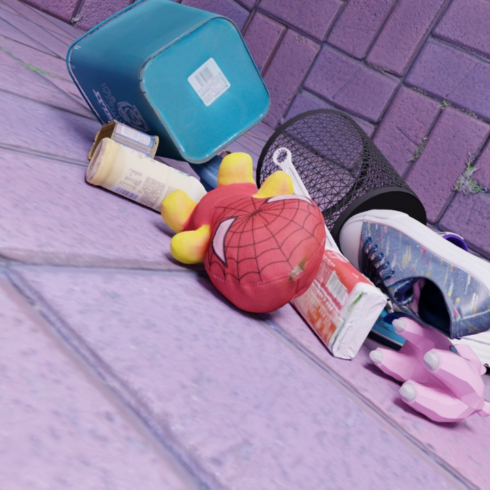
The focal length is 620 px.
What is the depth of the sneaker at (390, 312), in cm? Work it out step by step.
Edges: (461, 236), (371, 330)
True span across the view ≈ 17.2 cm
Span in pixels = sqrt((461 - 371)^2 + (330 - 236)^2) = 130 px
Distance = focal length * true span / span in pixels = 620 * 17.2 / 130 = 82.0 cm
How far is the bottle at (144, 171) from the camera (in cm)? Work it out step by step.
Edges: (93, 154), (198, 201)
True span across the view ≈ 13.9 cm
Span in pixels = sqrt((198 - 93)^2 + (201 - 154)^2) = 115 px
Distance = focal length * true span / span in pixels = 620 * 13.9 / 115 = 74.9 cm
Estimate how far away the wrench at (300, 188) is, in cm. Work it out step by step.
Edges: (277, 148), (328, 249)
True span across the view ≈ 16.6 cm
Span in pixels = sqrt((328 - 277)^2 + (249 - 148)^2) = 113 px
Distance = focal length * true span / span in pixels = 620 * 16.6 / 113 = 91.1 cm
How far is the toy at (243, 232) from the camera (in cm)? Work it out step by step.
Edges: (174, 190), (286, 304)
True span across the view ≈ 16.4 cm
Span in pixels = sqrt((286 - 174)^2 + (304 - 190)^2) = 160 px
Distance = focal length * true span / span in pixels = 620 * 16.4 / 160 = 63.5 cm
